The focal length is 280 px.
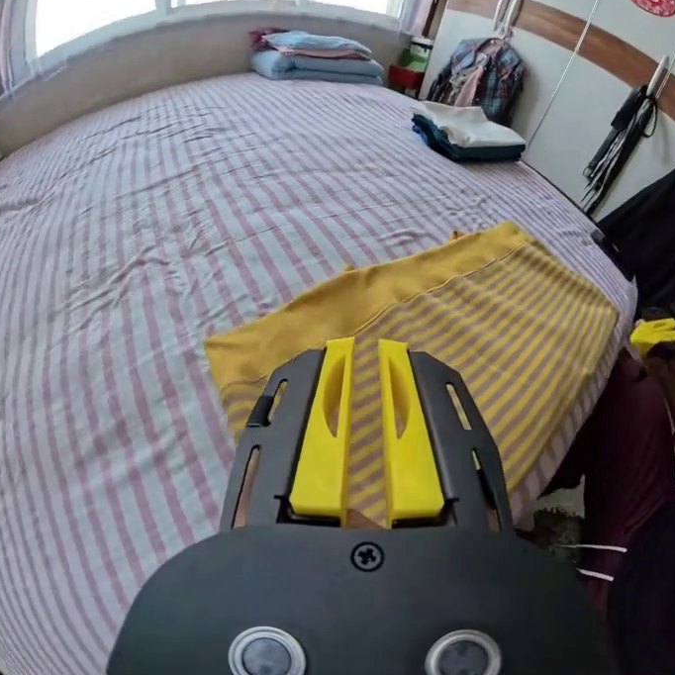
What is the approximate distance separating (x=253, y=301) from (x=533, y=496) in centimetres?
52.5

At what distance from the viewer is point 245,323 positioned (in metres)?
0.399

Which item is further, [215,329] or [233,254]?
[233,254]

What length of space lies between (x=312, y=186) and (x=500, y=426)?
614 millimetres

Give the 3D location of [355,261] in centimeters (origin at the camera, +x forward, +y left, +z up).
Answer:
(48.1, -3.1, 13.4)

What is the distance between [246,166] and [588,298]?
905 mm

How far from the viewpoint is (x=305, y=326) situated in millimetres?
381

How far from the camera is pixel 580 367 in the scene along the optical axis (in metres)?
0.360

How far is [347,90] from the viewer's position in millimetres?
1134

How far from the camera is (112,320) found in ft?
1.225

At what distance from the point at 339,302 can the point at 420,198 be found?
17.07 inches

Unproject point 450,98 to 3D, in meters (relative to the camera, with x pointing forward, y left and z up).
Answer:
(1.445, -0.769, 1.711)

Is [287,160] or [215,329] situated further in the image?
[287,160]

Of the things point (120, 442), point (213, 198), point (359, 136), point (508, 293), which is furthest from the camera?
point (359, 136)

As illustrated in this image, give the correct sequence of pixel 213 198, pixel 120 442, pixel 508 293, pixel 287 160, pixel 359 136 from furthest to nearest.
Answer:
pixel 359 136
pixel 287 160
pixel 213 198
pixel 508 293
pixel 120 442

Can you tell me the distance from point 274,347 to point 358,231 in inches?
12.05

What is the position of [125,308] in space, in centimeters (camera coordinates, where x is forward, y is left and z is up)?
(38.9, 35.4, 4.9)

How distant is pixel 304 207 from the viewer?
21.72 inches

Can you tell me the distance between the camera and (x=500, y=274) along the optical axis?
1.648 feet

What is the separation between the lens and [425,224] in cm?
58.3

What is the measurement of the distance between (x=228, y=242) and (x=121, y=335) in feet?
0.805

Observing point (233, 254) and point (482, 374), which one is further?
point (233, 254)

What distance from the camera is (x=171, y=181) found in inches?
22.74
